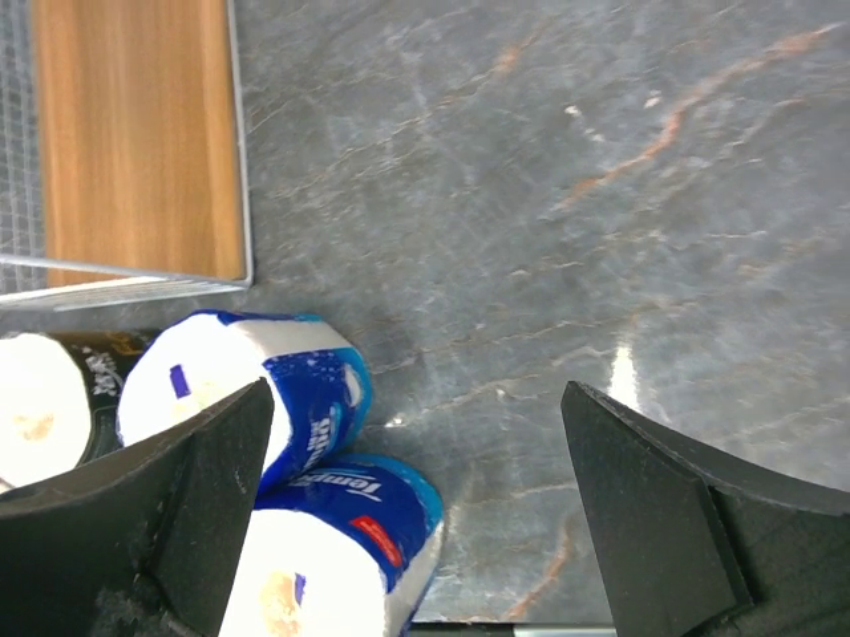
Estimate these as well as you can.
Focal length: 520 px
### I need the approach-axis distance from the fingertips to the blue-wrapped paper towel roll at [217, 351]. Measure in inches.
3.2

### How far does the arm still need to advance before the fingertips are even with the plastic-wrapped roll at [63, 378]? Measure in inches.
3.7

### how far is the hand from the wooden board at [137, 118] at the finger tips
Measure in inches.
15.1

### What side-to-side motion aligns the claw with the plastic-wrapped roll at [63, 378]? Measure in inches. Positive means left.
+8.4

